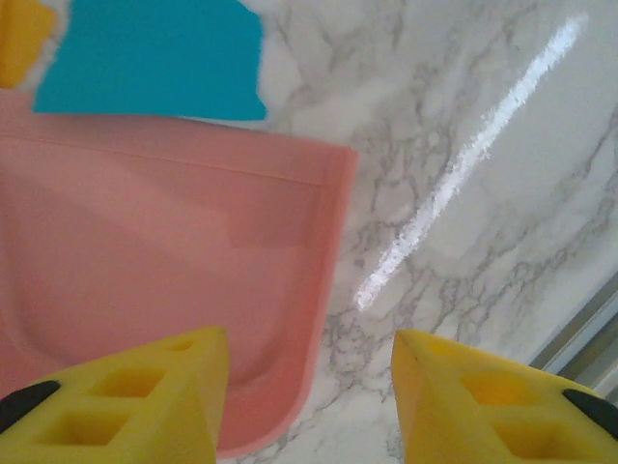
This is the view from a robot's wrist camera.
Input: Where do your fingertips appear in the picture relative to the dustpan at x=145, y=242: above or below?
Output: below
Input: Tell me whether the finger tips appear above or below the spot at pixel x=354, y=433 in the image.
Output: above
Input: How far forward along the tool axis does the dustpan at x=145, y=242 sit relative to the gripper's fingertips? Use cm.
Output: 6.2 cm
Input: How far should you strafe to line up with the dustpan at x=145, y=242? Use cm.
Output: 6.8 cm to the left
